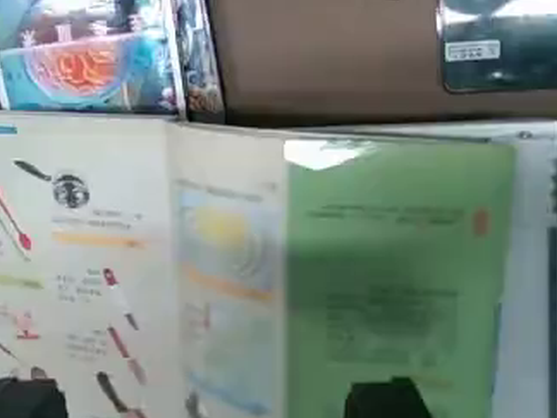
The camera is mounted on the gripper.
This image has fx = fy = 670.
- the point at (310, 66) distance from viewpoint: 43.2 cm.
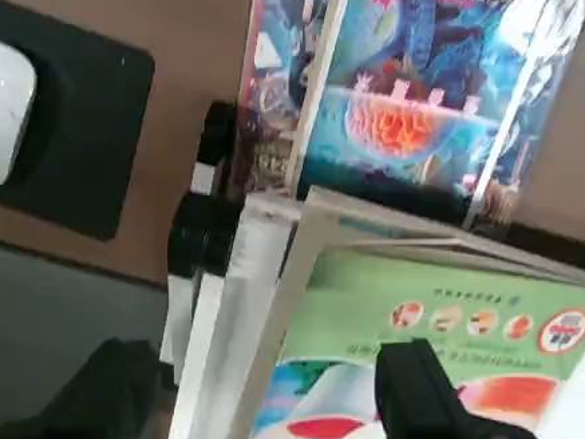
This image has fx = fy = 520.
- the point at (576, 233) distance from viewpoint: 38.6 cm.
